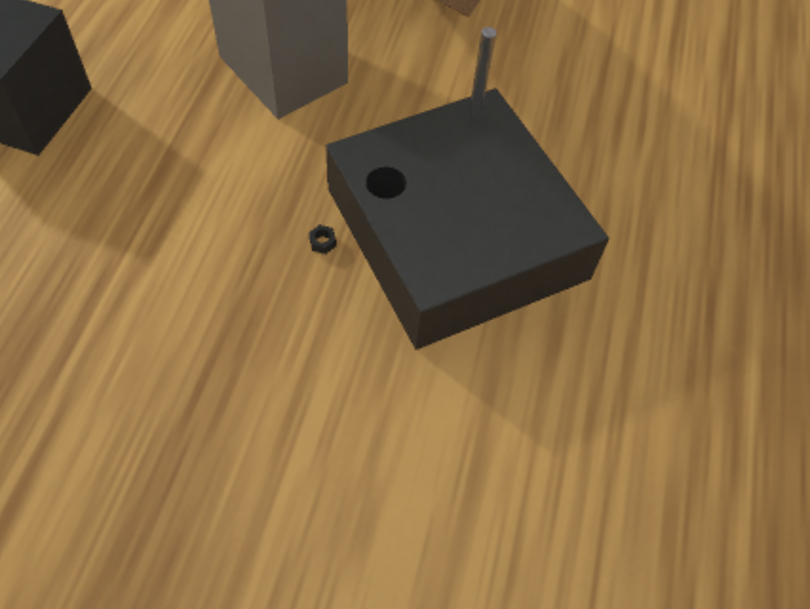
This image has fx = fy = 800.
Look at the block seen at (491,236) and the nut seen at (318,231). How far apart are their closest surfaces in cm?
0.7
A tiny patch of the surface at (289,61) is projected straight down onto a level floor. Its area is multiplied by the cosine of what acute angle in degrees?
90
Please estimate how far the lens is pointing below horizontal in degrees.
59
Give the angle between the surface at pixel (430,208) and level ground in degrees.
0
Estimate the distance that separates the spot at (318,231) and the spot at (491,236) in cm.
6.9
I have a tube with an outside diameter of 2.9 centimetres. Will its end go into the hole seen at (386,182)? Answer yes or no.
No
